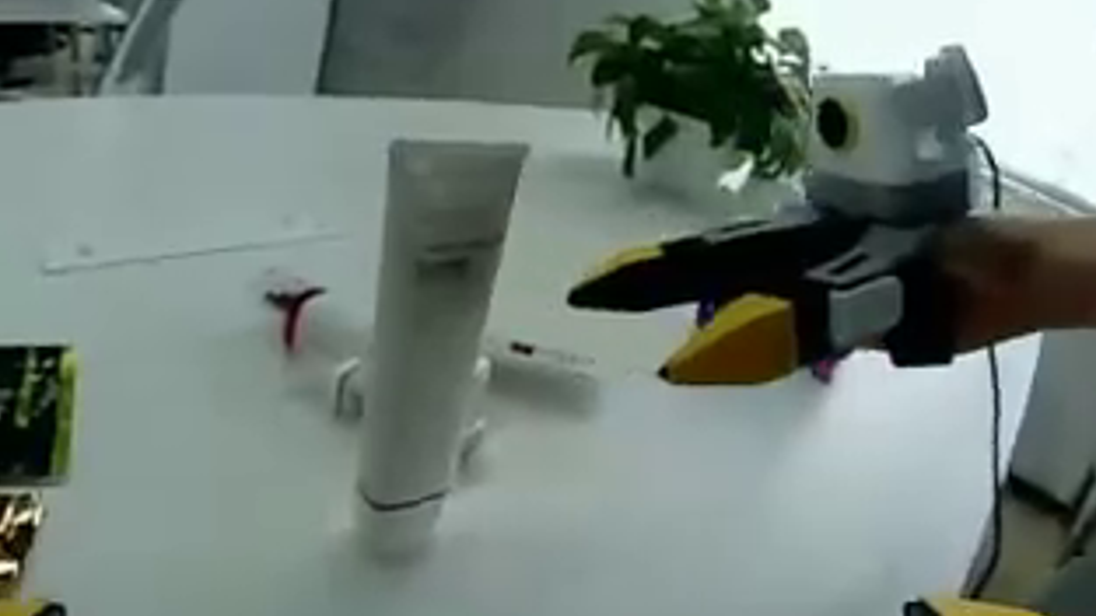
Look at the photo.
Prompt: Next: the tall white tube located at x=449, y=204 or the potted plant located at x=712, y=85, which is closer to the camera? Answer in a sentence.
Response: Looking at the tall white tube located at x=449, y=204 and the potted plant located at x=712, y=85, the camera sits closer to the tall white tube.

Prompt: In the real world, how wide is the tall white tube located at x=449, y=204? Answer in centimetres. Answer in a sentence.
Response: The span of the tall white tube located at x=449, y=204 from edge to edge is 4.3 centimetres.

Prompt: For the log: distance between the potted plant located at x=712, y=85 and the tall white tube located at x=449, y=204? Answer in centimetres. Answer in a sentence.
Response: The 3D distance between the potted plant located at x=712, y=85 and the tall white tube located at x=449, y=204 comes to 83.1 centimetres.

